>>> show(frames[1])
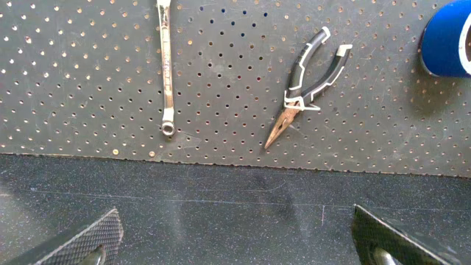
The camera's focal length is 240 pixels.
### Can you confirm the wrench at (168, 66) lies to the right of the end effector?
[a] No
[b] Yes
a

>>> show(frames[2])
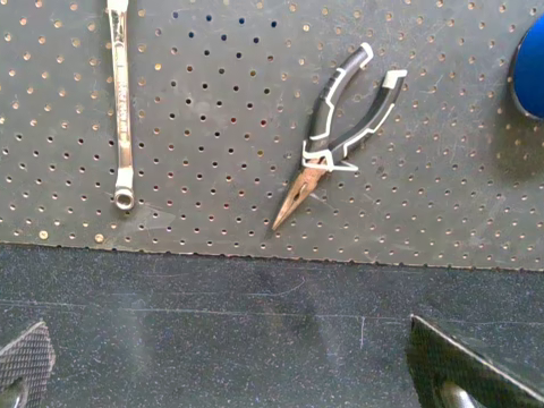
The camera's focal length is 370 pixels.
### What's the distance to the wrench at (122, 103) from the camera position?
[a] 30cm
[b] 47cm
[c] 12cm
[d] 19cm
a

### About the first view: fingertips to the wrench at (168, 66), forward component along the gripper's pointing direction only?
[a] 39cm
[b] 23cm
b

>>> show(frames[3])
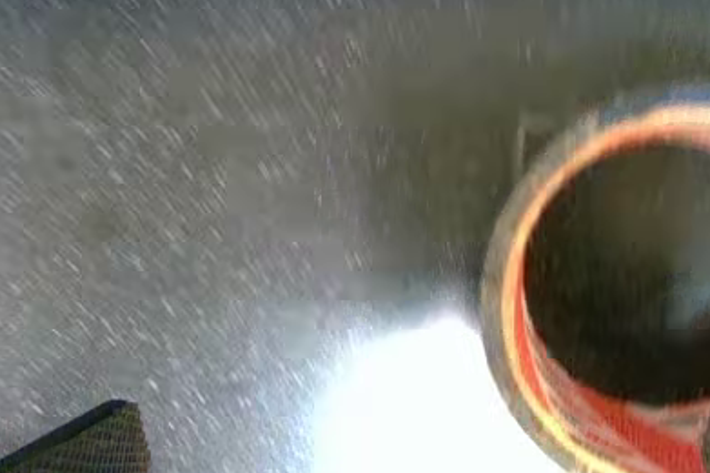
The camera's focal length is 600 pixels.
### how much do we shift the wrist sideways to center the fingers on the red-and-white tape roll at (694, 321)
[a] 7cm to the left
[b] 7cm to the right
b

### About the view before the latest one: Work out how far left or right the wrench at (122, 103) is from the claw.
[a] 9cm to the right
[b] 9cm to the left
b

